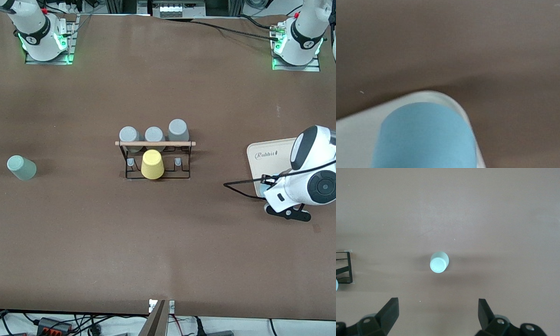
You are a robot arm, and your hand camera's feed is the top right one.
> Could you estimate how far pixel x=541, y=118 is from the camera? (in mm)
263 mm
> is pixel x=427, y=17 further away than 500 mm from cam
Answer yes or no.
No
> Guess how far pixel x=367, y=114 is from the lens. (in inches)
9.9 in
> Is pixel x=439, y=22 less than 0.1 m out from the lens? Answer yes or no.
No
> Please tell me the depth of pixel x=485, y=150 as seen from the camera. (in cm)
27.0 cm
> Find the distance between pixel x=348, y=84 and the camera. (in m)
0.244 m
